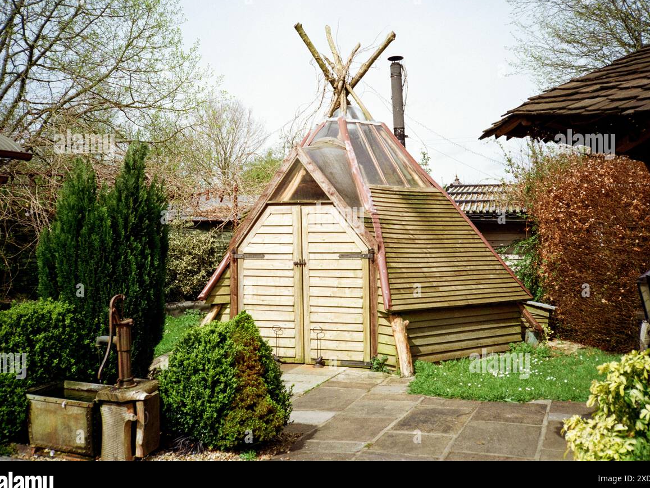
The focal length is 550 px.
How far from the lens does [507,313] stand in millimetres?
10431

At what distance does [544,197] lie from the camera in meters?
12.3

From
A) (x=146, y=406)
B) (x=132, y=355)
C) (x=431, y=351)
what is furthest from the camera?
(x=431, y=351)

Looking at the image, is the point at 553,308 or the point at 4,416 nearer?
the point at 4,416

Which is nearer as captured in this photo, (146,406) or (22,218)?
(146,406)

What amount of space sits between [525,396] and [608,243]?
4.90 metres

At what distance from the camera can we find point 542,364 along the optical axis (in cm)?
923

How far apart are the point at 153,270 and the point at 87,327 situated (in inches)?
40.2

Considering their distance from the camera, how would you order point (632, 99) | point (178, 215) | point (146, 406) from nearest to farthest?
point (632, 99) → point (146, 406) → point (178, 215)

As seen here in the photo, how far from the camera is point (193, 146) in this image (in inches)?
1123

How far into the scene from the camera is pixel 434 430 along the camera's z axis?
605cm

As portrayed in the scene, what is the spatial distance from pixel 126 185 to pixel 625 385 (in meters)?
5.77

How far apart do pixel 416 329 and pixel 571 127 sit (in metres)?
4.89

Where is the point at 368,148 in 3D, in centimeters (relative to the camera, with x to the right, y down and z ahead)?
(87, -190, 1092)

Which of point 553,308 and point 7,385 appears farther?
point 553,308

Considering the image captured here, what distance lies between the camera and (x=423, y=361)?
9.05m

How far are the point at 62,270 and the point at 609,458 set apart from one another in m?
6.05

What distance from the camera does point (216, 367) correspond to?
17.6ft

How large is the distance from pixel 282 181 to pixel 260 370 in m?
5.14

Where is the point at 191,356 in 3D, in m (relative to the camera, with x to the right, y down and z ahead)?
(-1.31, 1.11, 5.46)

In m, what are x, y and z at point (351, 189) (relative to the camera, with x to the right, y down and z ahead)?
(0.48, -0.99, 10.05)

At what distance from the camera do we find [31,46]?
48.4ft

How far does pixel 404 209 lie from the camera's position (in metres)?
10.2
